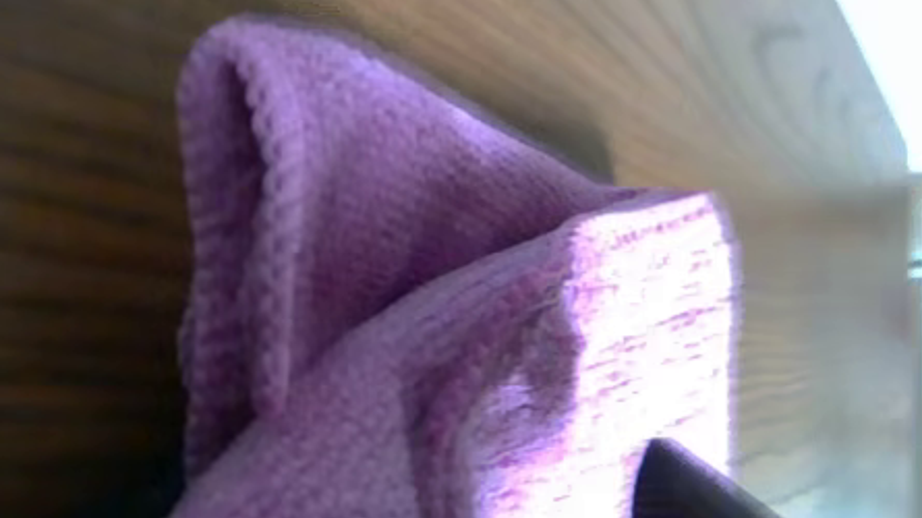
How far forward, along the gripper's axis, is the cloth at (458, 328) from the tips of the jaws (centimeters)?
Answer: 0.8 cm along the approach axis.
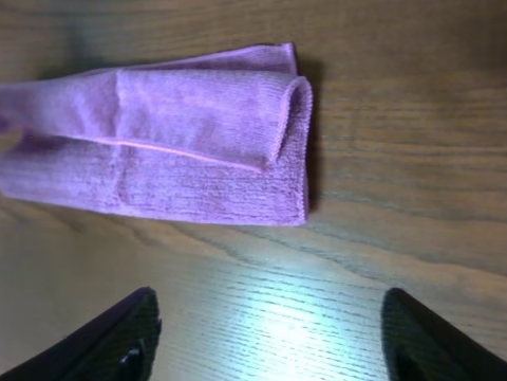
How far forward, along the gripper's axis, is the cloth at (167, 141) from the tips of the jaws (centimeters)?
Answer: 17.8 cm along the approach axis.
